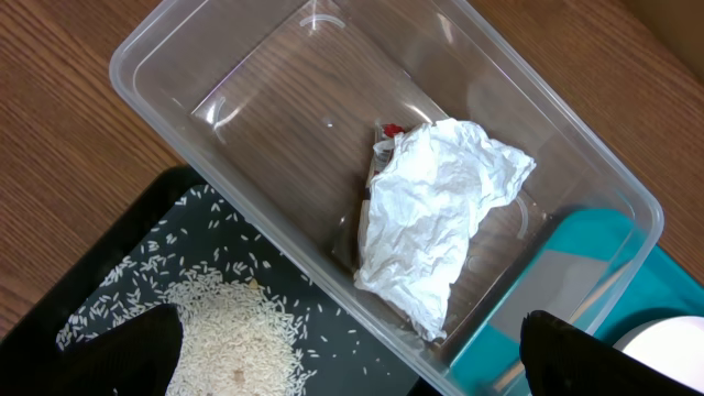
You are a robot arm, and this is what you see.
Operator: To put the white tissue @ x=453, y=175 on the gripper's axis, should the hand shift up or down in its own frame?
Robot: To aim directly at the white tissue @ x=453, y=175, the end effector must shift, in its own frame, down.
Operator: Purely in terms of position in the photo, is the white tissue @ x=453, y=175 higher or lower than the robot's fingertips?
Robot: The white tissue @ x=453, y=175 is higher in the photo.
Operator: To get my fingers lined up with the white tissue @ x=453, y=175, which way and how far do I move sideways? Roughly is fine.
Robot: Centering the tool tip on the white tissue @ x=453, y=175 calls for a sideways translation of 0.08 m right.
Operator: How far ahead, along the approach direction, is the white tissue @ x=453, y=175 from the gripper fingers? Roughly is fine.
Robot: In the pointing direction, the distance still to close between the jaws and the white tissue @ x=453, y=175 is 0.19 m.
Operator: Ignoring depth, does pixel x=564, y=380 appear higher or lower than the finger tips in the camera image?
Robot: Pixel x=564, y=380 is lower in the camera image.
